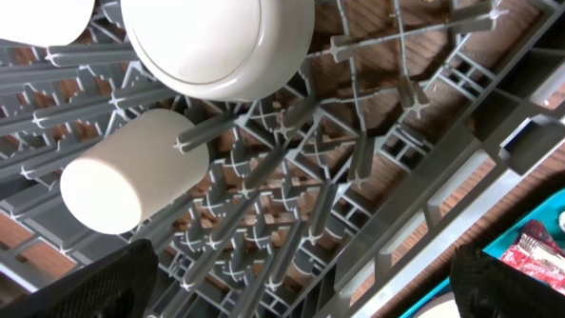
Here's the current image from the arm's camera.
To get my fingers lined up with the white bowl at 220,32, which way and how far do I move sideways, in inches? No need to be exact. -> Close to 2 in left.
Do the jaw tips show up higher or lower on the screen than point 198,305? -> The jaw tips are higher in the image.
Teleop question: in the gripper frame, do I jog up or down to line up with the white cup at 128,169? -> It's down.
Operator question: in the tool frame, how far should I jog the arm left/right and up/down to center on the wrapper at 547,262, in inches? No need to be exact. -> Shift 7 in right and 4 in down.
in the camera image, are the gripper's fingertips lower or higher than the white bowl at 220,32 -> In the camera image, the gripper's fingertips appear lower than the white bowl at 220,32.
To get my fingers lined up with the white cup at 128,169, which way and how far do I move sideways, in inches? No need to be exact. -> Close to 4 in left.
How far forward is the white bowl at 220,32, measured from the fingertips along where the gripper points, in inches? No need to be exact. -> Estimated 4 in.
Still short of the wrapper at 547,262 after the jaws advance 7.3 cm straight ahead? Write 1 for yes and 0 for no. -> 1
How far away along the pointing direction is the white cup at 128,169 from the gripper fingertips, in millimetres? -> Roughly 99 mm.
